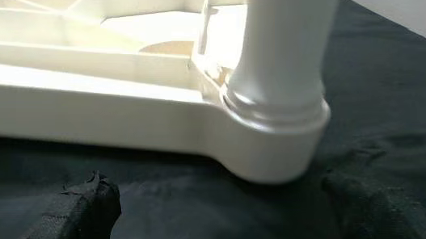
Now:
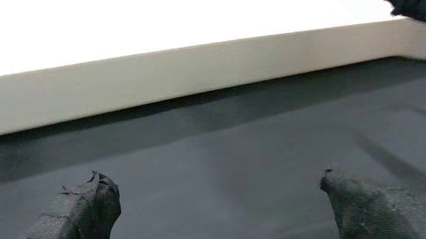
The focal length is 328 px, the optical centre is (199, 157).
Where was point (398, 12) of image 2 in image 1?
moved
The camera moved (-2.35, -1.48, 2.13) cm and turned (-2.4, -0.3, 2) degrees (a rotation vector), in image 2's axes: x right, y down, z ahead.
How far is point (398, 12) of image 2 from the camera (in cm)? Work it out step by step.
Match in image 1: it moved, so can't triangulate
Depth by eye: about 17.4 cm
